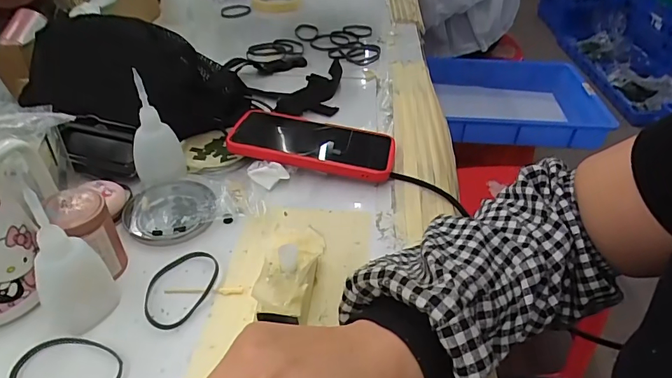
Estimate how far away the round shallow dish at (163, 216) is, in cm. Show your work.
Opposite edges: (124, 225), (216, 199)
True size ≈ 8.7 cm
Apparent size = √((216 − 124)² + (225 − 199)²) = 96 px
Focal length ≈ 450 px
Depth = focal length × true size ÷ apparent size = 450 × 8.7 ÷ 96 = 40.8 cm
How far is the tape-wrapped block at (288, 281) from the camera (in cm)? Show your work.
Opposite edges: (298, 229), (274, 322)
True size ≈ 7.0 cm
Apparent size = √((298 − 274)² + (322 − 229)²) = 96 px
Depth = focal length × true size ÷ apparent size = 450 × 7.0 ÷ 96 = 32.8 cm
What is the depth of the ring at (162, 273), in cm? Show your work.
Opposite edges: (208, 253), (149, 323)
True size ≈ 7.0 cm
Apparent size = √((208 − 149)² + (323 − 253)²) = 92 px
Depth = focal length × true size ÷ apparent size = 450 × 7.0 ÷ 92 = 34.2 cm
